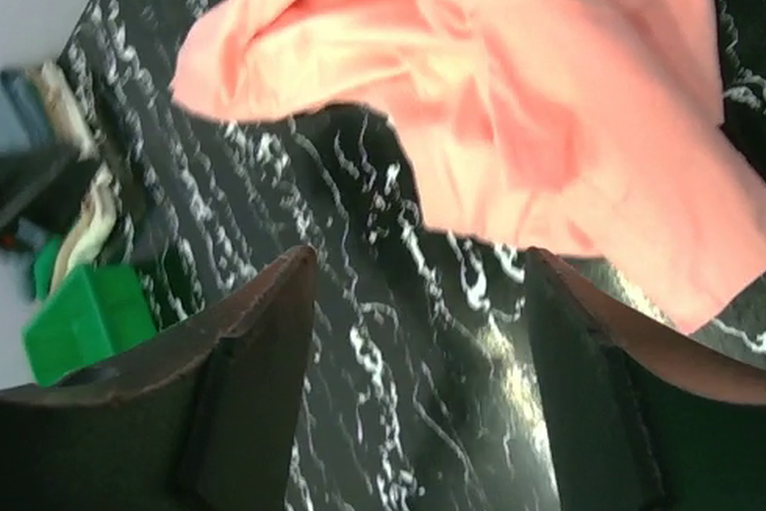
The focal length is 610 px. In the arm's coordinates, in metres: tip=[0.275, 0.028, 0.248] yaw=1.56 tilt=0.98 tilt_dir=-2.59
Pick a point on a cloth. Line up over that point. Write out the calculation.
Cloth: at (532, 42)
Spot straight below the gripper: (678, 190)
Error right in the picture ~ -0.064 m
Error up in the picture ~ 0.076 m
Picture right, in the arm's axes = (cos(yaw), sin(yaw)) = (cos(1.56), sin(1.56)) = (0.011, 1.000)
Picture up, in the arm's axes = (-sin(yaw), cos(yaw)) = (-1.000, 0.011)
Move = error right * picture right + error up * picture up = -0.064 * (0.011, 1.000) + 0.076 * (-1.000, 0.011) = (-0.077, -0.063) m
Target = tip + move = (0.275, 0.028) + (-0.077, -0.063) = (0.198, -0.035) m
Distance to move = sqrt((-0.077)**2 + (-0.063)**2) = 0.099 m
Already lined up (within 0.02 m)? 0.099 >= 0.02, so no
